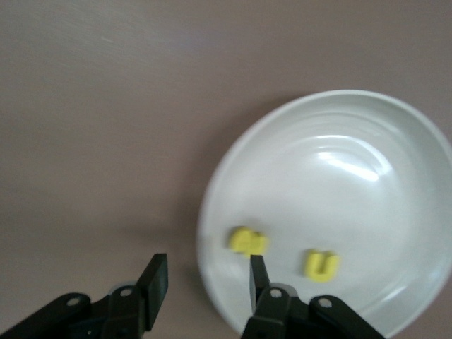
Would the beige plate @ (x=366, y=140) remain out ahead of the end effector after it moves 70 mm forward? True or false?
false
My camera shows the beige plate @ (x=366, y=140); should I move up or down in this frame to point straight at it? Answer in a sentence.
It's up.
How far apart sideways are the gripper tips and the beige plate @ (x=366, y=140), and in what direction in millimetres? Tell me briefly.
Close to 116 mm to the right.
